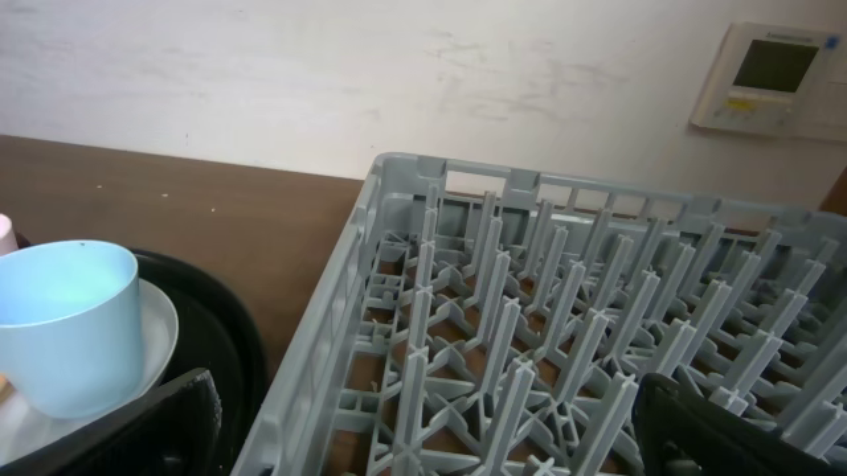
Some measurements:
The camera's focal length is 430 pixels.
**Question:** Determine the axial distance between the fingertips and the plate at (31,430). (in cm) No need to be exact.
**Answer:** 10 centimetres

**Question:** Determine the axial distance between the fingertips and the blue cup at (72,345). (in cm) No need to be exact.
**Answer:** 10 centimetres

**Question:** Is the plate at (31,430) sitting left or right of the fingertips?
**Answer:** left

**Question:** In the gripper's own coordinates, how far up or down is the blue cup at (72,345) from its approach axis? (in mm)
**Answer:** down 65 millimetres

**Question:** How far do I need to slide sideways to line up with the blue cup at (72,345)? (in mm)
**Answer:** left 172 millimetres

